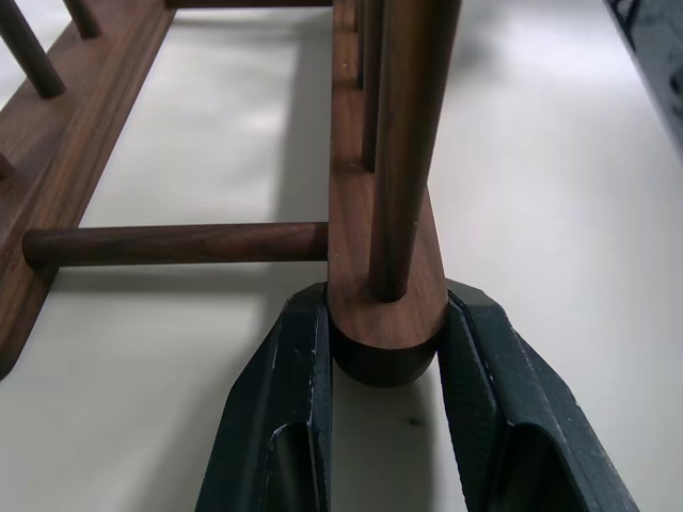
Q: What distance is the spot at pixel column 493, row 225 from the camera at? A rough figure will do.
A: Close to 5 inches.
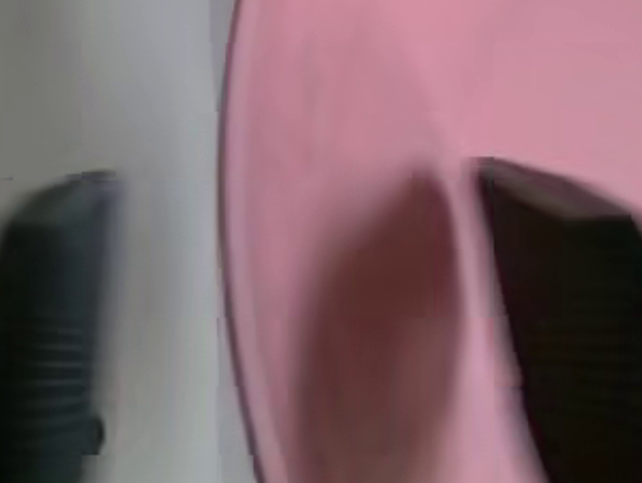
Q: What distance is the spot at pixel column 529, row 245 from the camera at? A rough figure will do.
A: Close to 4 inches.
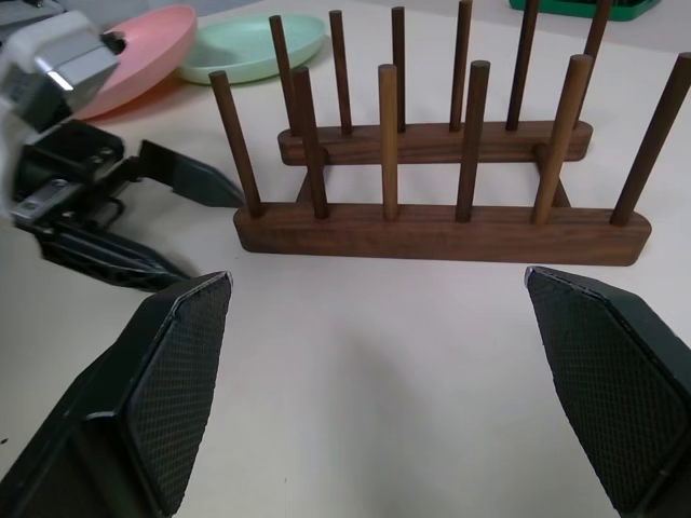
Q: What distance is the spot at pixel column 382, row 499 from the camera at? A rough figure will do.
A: Close to 6 inches.
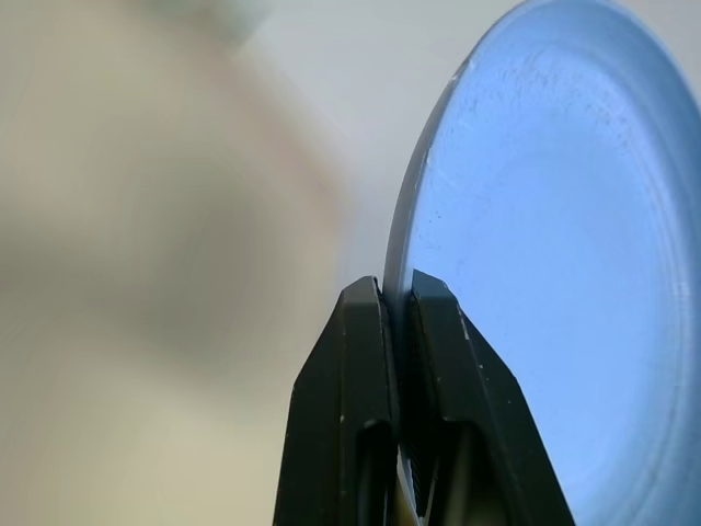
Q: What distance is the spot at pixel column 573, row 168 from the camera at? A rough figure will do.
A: Close to 6 inches.
